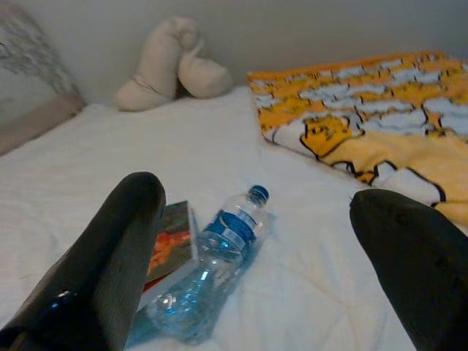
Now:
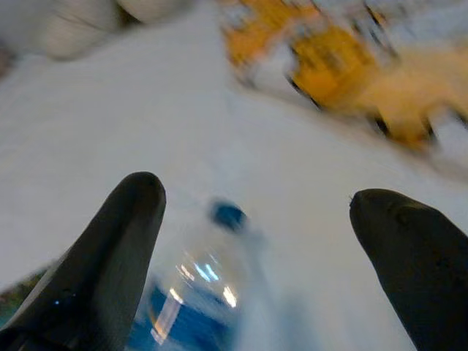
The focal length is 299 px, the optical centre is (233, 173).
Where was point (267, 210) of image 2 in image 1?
[279, 202]
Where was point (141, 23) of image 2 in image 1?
[192, 97]
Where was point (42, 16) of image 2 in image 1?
[118, 80]
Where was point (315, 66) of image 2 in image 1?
[317, 133]
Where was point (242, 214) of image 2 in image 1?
[267, 193]
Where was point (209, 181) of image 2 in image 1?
[243, 187]
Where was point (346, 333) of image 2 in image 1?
[317, 251]
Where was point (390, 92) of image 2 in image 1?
[356, 148]
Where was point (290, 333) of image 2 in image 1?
[287, 250]
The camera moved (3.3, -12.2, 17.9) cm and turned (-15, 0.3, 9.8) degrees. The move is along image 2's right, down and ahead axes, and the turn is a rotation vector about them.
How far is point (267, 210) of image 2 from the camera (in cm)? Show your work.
Same point in image 1: (279, 202)
Lens distortion: small
Corrected for the turn = (279, 202) rotated by (15, -0.3, -9.8) degrees = (276, 115)
Shift in y = 115 − 210 = -95 px
Pixels from centre = 115 − 173 = -58 px
Depth = (focal length × move down − pixels from centre × move ahead) / shift = (299 × (-12.2) − (-58) × 17.9) / (-95) = (-3647.8 − (-1038.2)) / (-95) = -2609.6 / (-95) = 27.5 cm
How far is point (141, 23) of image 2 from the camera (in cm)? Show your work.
Same point in image 1: (192, 97)
Lens distortion: small
Corrected for the turn = (192, 97) rotated by (15, -0.3, -9.8) degrees = (165, 15)
Shift in x = 165 − 141 = 24 px
Pixels from centre = 165 − 233 = -68 px
Depth = (focal length × move right − pixels from centre × move ahead) / shift = (299 × 3.3 − (-68) × 17.9) / 24 = (986.7 − (-1217.2)) / 24 = 2203.9 / 24 = 91.8 cm
